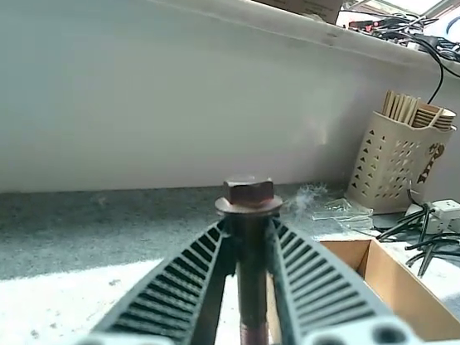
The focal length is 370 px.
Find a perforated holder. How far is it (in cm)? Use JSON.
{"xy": [399, 153], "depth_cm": 58.7}
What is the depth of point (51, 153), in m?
0.44
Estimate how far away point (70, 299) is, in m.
0.31
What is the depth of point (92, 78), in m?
0.42
